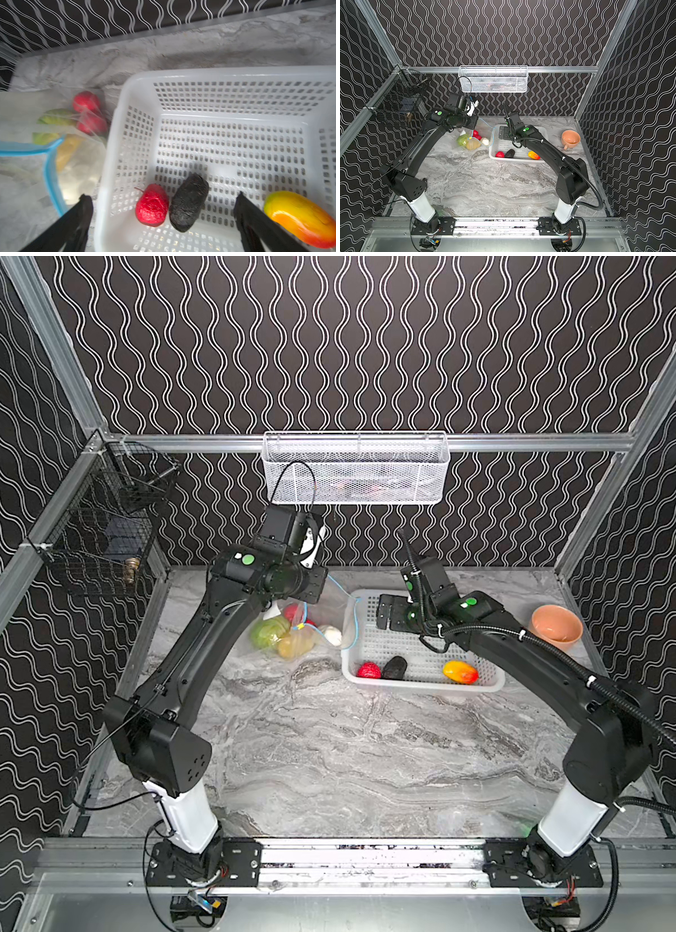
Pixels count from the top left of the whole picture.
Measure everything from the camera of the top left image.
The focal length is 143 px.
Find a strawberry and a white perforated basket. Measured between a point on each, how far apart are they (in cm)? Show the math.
Strawberry: at (151, 206), depth ~ 22.8 cm
White perforated basket: at (232, 74), depth ~ 19.5 cm
Offset across the image ~ 21.8 cm
Depth offset = 22.8 - 19.5 = 3.3 cm
Straight-line distance = sqrt(offset across the image**2 + depth offset**2) = sqrt(21.8**2 + 3.3**2) = 22.0 cm
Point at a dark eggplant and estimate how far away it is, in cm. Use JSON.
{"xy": [188, 201], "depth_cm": 22.5}
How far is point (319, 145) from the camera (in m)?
0.23
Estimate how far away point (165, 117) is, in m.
0.32
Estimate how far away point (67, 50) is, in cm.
47.6
